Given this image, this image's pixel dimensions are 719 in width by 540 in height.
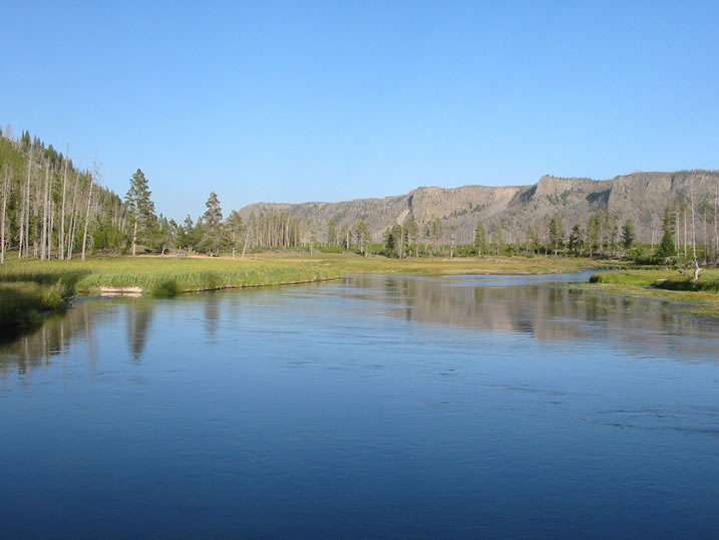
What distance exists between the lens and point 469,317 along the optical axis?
33.9m

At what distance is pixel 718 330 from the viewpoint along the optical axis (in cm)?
2817

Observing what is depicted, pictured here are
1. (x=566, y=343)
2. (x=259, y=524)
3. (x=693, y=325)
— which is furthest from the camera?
(x=693, y=325)

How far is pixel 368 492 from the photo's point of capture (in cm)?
972

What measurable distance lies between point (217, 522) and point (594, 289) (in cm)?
5222

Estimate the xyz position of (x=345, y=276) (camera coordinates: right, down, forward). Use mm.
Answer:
(-1783, 828, 79438)

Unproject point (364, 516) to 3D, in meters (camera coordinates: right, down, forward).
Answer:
(0.07, 3.50, 8.90)

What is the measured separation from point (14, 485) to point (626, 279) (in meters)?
63.2

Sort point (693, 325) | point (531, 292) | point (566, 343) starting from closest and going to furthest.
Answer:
point (566, 343)
point (693, 325)
point (531, 292)

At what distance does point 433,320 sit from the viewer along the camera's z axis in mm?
32281

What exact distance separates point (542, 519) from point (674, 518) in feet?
6.36

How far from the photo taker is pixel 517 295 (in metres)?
49.6

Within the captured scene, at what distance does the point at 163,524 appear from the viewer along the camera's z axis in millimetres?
8547

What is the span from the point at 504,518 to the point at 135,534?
16.6 ft

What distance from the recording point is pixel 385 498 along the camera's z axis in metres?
9.50

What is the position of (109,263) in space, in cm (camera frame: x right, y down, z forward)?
(-2572, -67, 6444)

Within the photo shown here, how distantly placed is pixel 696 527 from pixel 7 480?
1034 cm

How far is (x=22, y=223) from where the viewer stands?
79375 mm

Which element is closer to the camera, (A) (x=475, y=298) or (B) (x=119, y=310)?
(B) (x=119, y=310)

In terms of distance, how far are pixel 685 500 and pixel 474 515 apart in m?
3.39

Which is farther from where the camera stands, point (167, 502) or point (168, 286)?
point (168, 286)

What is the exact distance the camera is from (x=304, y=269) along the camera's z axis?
226 ft

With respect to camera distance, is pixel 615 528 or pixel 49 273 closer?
pixel 615 528
